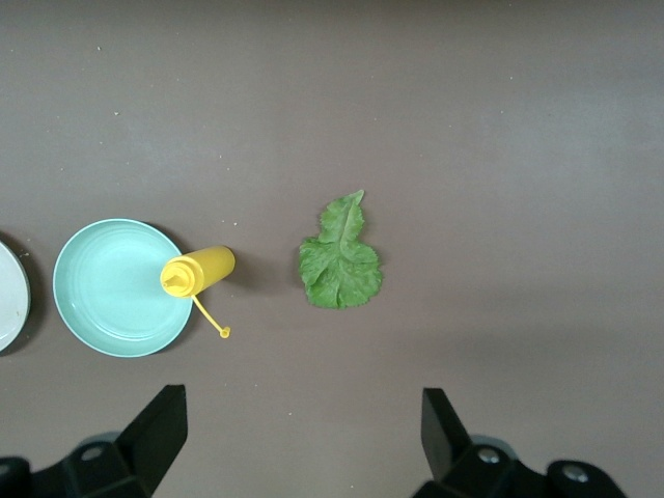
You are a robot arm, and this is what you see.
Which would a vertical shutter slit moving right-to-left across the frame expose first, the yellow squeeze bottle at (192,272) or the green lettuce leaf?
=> the green lettuce leaf
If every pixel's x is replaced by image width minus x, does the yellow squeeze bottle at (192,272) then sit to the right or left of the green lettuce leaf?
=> right
